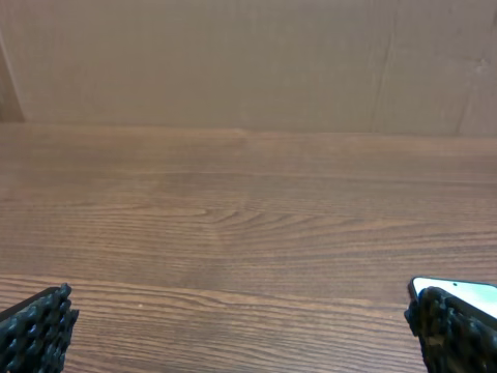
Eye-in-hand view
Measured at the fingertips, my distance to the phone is 29.4 centimetres.
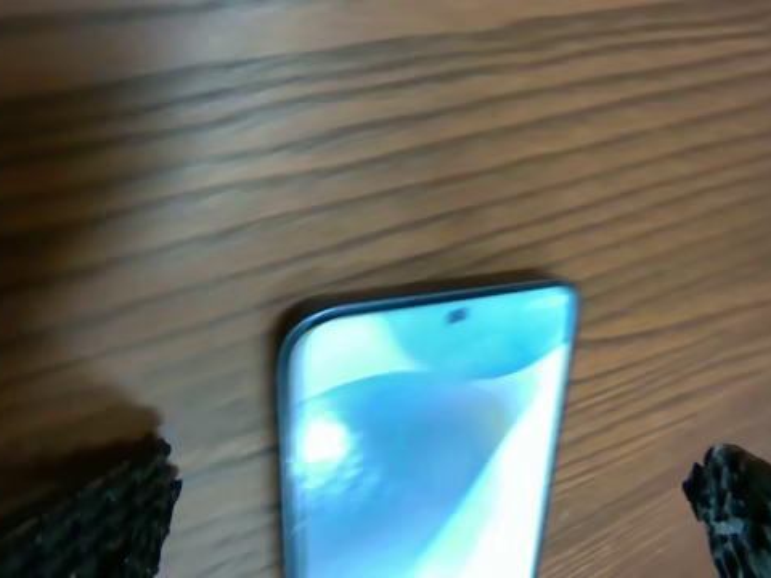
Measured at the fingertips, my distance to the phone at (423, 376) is 2.4 centimetres.
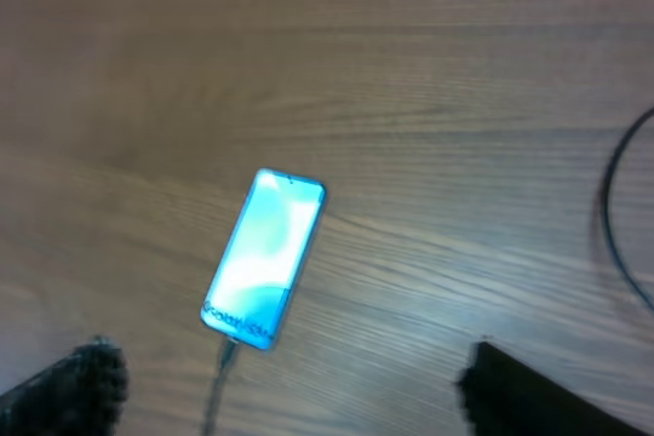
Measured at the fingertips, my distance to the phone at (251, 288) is 26.7 centimetres.
